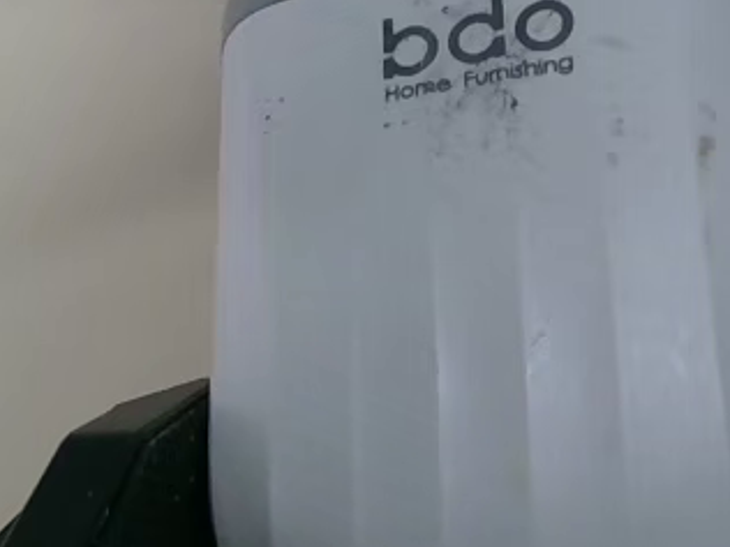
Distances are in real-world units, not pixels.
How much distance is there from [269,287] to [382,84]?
0.023 m

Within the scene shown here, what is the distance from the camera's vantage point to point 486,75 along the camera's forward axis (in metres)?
0.086

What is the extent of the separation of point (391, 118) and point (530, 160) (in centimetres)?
1.5

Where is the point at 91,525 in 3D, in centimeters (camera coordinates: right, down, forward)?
(-2.0, 1.8, 6.7)

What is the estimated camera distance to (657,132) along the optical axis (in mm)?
80

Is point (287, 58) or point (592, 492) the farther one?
point (287, 58)

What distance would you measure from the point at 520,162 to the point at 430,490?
0.099 feet

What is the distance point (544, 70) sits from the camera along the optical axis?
0.278ft

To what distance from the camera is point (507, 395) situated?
7.3 cm

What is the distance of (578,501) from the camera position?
2.70 inches

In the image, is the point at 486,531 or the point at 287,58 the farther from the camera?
the point at 287,58

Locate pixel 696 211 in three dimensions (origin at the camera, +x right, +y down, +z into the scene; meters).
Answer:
(0.028, -0.005, 0.076)

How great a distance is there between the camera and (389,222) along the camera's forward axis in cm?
8.4

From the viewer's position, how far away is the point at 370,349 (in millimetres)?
79

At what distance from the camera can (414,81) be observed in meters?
0.089

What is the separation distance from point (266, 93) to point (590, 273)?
3.9 centimetres

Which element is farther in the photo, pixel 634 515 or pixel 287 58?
pixel 287 58

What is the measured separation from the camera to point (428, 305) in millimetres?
78

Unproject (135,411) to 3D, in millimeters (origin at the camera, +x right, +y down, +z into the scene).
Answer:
(-22, 13, 88)

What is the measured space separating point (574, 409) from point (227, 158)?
47 mm
